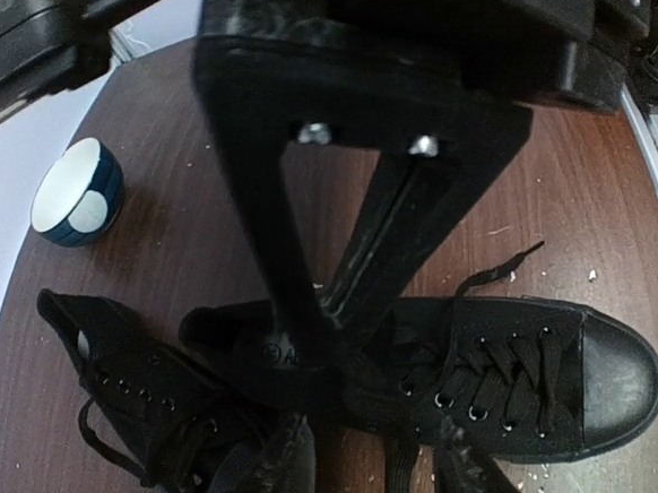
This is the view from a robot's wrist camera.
Would a small rightward shift of the gripper, as seen by the wrist camera, take it away from or toward the shoe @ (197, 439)?
[A] away from [B] toward
=> [A] away from
Suppose a sheet of paper hides the photo's left half. Would most of the shoe be hidden?
[A] no [B] yes
=> [B] yes
Of two statements, 'the bowl @ (79, 196) is left of the centre' and 'the bowl @ (79, 196) is right of the centre', which is true, the second or the first?
[A] the second [B] the first
=> [B] the first
